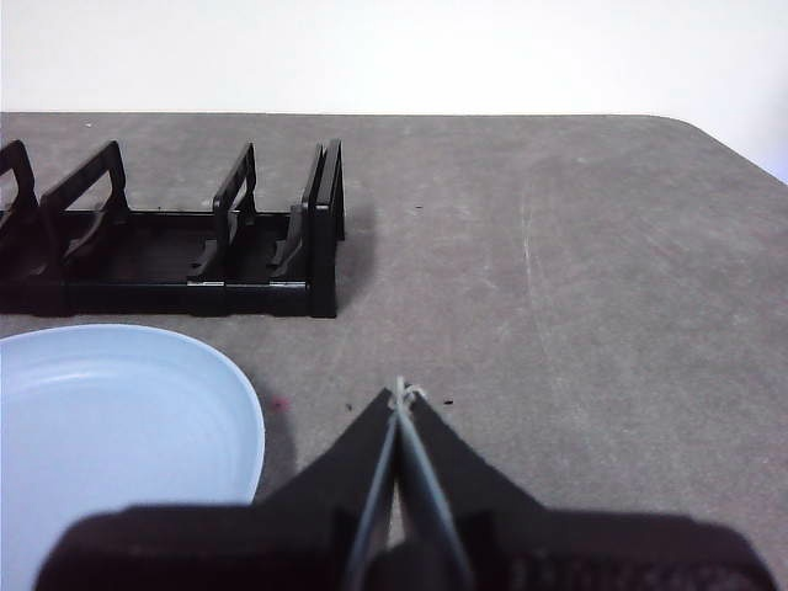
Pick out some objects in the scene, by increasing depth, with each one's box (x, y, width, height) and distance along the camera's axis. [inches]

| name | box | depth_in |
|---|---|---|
| light blue plate | [0, 325, 265, 266] | 11.0 |
| black plastic dish rack | [0, 139, 345, 179] | 15.0 |

